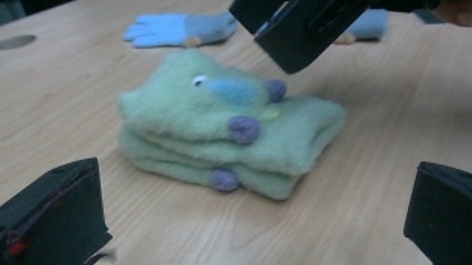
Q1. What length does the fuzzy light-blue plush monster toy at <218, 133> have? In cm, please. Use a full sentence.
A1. The length of the fuzzy light-blue plush monster toy at <218, 133> is about 10.6cm.

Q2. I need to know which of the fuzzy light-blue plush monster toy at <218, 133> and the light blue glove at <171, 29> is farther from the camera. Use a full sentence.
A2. Depth comparison of the fuzzy light-blue plush monster toy at <218, 133> and the light blue glove at <171, 29>: the farther is the light blue glove.

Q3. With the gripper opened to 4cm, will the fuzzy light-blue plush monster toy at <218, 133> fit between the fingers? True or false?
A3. false

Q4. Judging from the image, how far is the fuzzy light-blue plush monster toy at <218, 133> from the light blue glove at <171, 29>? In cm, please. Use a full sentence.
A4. The Euclidean distance from the fuzzy light-blue plush monster toy at <218, 133> to the light blue glove at <171, 29> measures 23.9cm.

